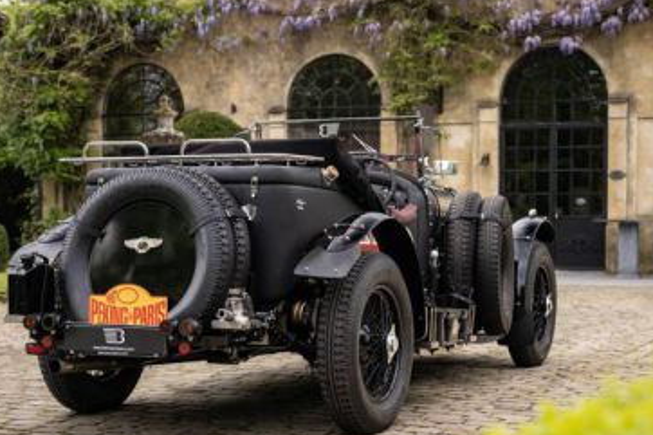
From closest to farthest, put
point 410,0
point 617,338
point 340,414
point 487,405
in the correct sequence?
1. point 340,414
2. point 487,405
3. point 617,338
4. point 410,0

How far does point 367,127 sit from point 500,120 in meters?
12.2

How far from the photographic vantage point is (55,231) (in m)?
6.81

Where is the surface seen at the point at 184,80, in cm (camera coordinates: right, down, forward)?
(-263, -255, 2247)

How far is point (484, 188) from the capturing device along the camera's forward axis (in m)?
20.4

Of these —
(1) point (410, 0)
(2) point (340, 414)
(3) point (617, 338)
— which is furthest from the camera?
(1) point (410, 0)

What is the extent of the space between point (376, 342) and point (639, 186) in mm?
14099

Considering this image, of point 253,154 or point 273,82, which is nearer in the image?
point 253,154

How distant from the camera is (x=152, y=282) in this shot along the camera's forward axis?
598cm

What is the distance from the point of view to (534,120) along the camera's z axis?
20.4 metres

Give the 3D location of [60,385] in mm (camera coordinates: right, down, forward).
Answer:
(-1480, 933, 6695)

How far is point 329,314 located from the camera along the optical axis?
5863 millimetres

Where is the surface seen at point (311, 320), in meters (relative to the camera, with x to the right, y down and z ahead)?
(-0.08, 0.53, 6.15)

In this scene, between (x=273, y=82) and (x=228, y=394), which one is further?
(x=273, y=82)

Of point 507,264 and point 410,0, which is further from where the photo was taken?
point 410,0

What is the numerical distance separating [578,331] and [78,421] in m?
5.85

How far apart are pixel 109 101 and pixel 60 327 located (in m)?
17.6

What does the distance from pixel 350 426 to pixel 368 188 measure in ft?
4.58

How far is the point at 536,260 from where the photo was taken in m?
8.59

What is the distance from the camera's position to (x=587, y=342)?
10319 millimetres

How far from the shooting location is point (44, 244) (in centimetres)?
657

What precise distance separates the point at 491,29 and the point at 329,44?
2.99m

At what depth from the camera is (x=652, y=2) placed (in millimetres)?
19694
